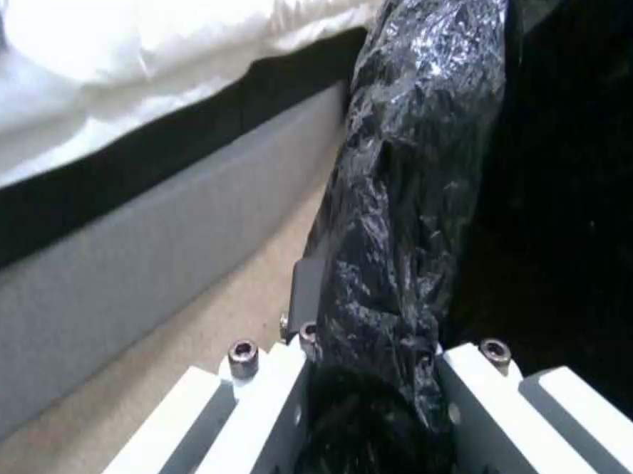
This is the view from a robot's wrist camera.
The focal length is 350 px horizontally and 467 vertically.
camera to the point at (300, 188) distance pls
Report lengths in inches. 36.0 inches.
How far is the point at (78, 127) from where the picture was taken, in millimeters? 328 millimeters.
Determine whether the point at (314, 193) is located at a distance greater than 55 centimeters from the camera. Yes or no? Yes.
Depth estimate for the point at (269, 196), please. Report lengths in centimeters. 75.6 centimeters.
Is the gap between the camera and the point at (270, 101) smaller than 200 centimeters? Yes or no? Yes.
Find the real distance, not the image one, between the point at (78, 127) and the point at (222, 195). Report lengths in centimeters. 29.0 centimeters.
